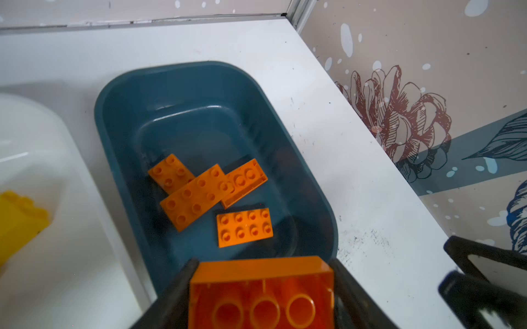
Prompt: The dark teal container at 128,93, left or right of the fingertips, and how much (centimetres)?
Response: 12.9 cm left.

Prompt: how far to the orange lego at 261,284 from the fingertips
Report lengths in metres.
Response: 0.018 m.

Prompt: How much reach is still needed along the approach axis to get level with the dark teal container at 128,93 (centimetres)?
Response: 12.3 cm.

